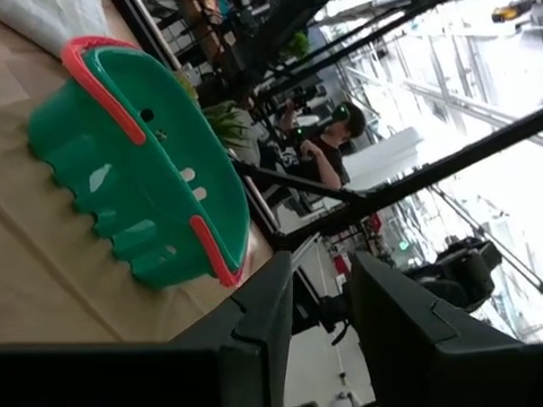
How far is the point at <376, 132> from me, looking through this camera? In meters, please. No need to be exact. Just the number.
Answer: 4.5
What is the Euclidean distance between the point at <501, 19> and the point at <488, 97>? In meters, please. No need to be exact. Just the number.
Answer: 0.8
Which is closer to where the photo was taken from, the point at <66, 77> or the point at <438, 93>?
Answer: point at <66, 77>
Quick one: depth of the point at <488, 97>? In meters, please. No need to be exact. Just the number.
Answer: 3.7
Please estimate how far the point at <261, 314> lies from the point at <376, 132>. In meters, please. No need to be exact. Just the number.
Answer: 4.7
I'd like the distance from the camera to the point at <501, 19>. In meters, please. No need to be exact. Just the number.
Answer: 3.1
